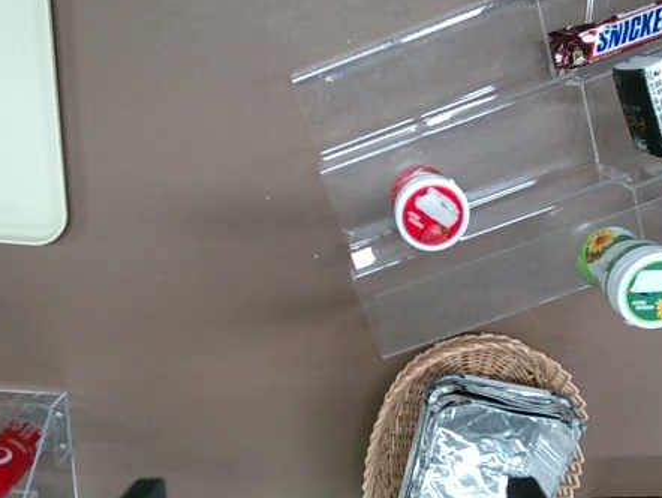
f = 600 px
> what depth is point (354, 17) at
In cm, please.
Roughly 54.5 cm.
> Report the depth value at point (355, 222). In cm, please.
Roughly 59.0 cm.
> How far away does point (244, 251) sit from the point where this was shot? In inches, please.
Roughly 23.9 in.
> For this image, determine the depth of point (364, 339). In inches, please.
Roughly 24.8 in.
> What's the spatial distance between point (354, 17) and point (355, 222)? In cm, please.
Roughly 18.7 cm.
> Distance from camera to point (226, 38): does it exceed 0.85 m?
No.
